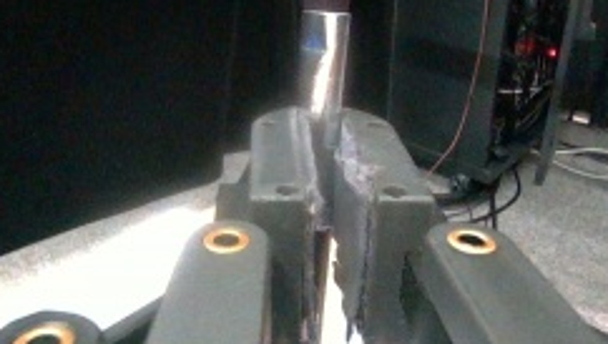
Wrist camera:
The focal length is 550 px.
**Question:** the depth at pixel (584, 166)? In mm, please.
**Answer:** Maybe 1830 mm.

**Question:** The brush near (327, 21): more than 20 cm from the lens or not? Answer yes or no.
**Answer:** no

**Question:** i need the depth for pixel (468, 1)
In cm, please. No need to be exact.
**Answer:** About 138 cm from the camera.

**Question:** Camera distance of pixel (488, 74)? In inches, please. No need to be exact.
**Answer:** 57 in or so.

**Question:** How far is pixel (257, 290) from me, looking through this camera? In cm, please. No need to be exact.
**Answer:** Roughly 6 cm.

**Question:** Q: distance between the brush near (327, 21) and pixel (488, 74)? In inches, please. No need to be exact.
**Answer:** approx 57 in

